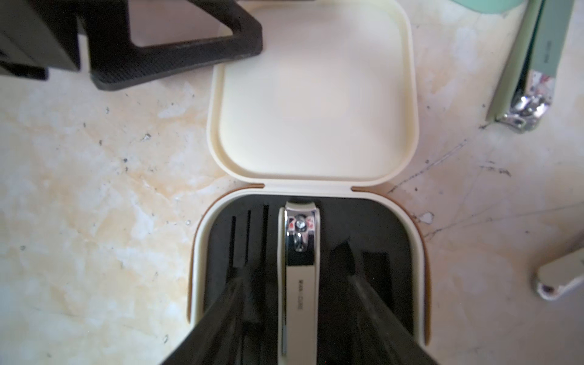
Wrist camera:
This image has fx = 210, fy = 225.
gripper translation to the green-handled clipper at pixel (524, 94): Right: 0.115 m / up: 0.078 m / forward: 0.047 m
TCP approach offset of the cream-handled clipper at pixel (299, 231): 0.014 m
horizontal and vertical end effector correction for the cream-handled clipper at pixel (299, 231): Right: 0.003 m / up: 0.025 m
